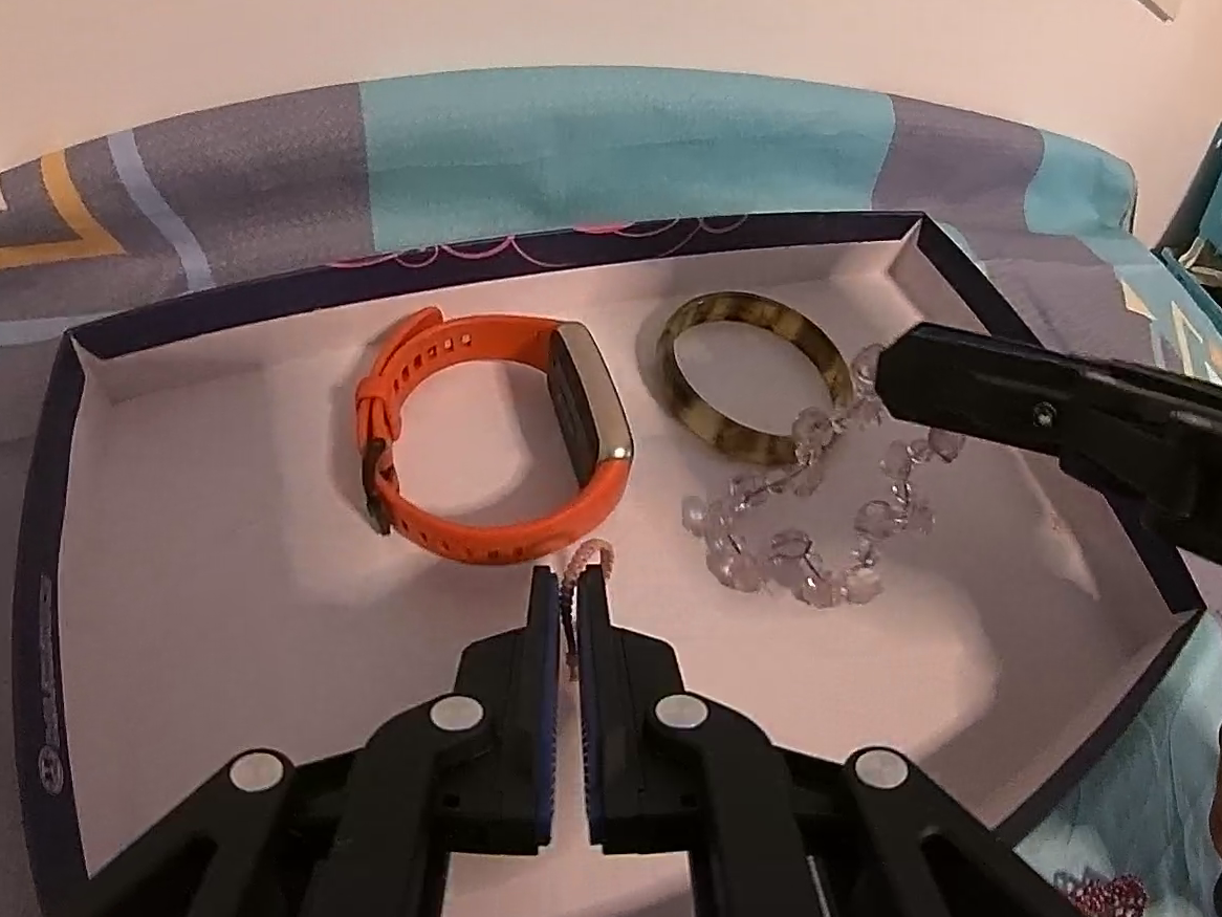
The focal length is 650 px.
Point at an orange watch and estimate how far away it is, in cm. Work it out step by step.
Position in the image: (424, 346)
Endpoints: (355, 426), (632, 452)
Apparent size = √((632 − 355)² + (452 − 426)²) = 278 px
Physical size ≈ 6.3 cm
Distance from the camera = focal length × physical size ÷ apparent size = 650 × 6.3 ÷ 278 = 14.7 cm
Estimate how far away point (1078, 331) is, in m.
0.241
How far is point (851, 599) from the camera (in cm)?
14.8
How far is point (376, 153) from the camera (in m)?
0.206
